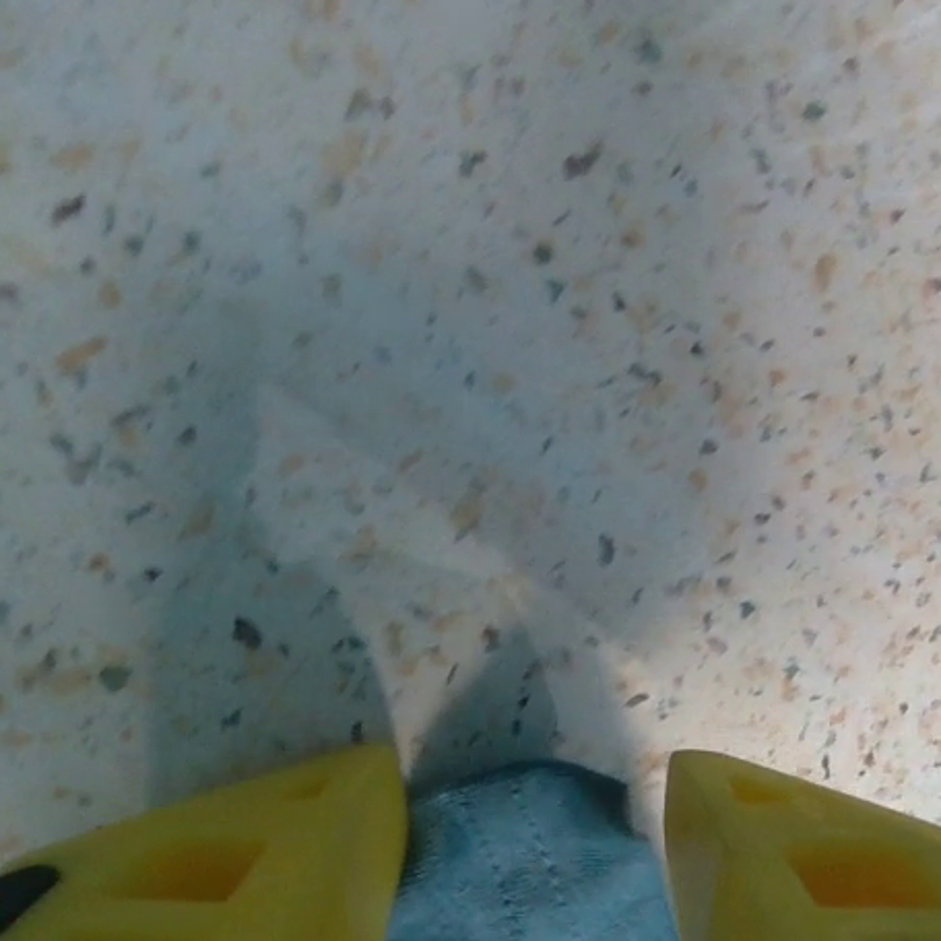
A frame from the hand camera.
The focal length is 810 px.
- range to the blue cloth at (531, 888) from gripper tips: 0.6 inches.
